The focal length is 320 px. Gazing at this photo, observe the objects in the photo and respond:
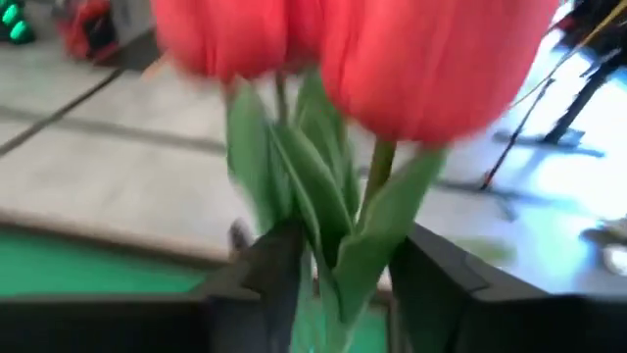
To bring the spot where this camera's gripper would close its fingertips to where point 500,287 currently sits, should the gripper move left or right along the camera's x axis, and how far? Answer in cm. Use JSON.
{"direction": "right", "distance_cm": 2.5}

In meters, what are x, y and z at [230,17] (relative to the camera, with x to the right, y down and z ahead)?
(-0.017, -0.033, 0.067)

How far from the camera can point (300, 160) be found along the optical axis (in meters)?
0.090

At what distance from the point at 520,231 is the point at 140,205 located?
1942mm

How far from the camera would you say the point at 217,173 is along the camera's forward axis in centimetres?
166.1

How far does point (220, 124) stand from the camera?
201.5 centimetres

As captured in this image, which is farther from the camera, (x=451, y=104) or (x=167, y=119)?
(x=167, y=119)

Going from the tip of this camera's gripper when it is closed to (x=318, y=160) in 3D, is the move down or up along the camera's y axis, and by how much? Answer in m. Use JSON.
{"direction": "up", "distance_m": 0.023}

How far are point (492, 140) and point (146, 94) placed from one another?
254.1 centimetres

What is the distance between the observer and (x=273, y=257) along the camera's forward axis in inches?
2.81

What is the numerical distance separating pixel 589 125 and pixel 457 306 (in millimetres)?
3447

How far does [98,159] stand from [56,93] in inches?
33.30

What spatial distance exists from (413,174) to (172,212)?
1.515 meters

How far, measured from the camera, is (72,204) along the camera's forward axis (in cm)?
139.4

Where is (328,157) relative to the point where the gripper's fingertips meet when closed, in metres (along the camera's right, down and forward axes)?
(-0.006, -0.024, -0.013)

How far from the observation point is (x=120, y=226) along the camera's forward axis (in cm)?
133.6

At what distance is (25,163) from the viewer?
1551 mm

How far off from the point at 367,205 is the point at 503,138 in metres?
2.771

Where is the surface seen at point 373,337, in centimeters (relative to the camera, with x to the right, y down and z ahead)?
(6.7, 17.6, 34.0)

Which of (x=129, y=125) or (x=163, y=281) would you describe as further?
(x=129, y=125)

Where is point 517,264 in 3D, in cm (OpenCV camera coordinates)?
(100.9, 43.8, 153.7)

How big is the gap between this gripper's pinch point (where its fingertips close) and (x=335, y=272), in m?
0.020

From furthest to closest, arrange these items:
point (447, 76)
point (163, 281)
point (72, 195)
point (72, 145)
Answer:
point (72, 145)
point (72, 195)
point (163, 281)
point (447, 76)

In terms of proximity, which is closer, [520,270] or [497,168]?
[520,270]

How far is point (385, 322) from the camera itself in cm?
35.3

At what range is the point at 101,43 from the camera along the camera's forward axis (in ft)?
8.450

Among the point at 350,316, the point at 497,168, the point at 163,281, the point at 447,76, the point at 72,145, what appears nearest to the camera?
the point at 447,76
